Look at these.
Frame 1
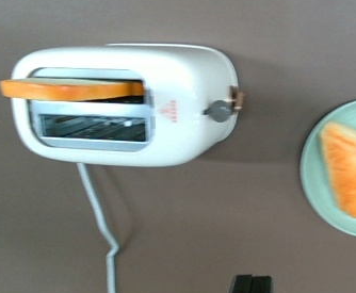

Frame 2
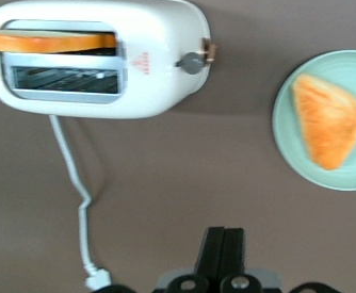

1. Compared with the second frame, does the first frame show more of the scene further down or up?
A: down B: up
B: up
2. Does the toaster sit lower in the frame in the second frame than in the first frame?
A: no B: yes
A: no
